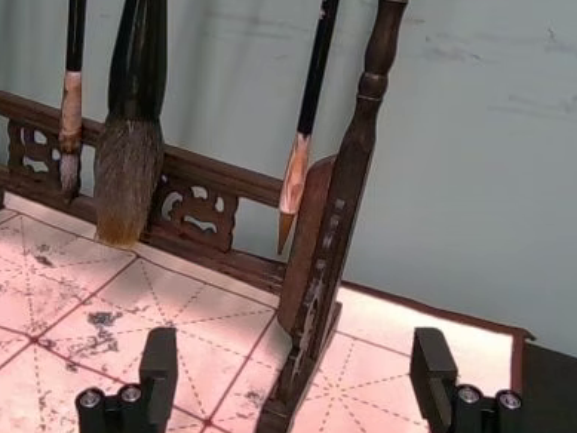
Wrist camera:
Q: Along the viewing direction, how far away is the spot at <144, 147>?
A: The camera is separated from the spot at <144, 147> by 0.268 m.
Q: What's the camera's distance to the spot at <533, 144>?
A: The depth of the spot at <533, 144> is 0.353 m.
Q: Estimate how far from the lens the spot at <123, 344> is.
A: From where the picture was taken, the spot at <123, 344> is about 0.317 m away.
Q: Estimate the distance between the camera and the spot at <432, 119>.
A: The spot at <432, 119> is at a depth of 0.363 m.
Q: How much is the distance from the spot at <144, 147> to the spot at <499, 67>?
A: Taking depth into account, the spot at <144, 147> and the spot at <499, 67> are 0.211 m apart.
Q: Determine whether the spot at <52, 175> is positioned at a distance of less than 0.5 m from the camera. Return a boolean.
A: True
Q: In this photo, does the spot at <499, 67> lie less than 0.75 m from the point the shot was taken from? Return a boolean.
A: True
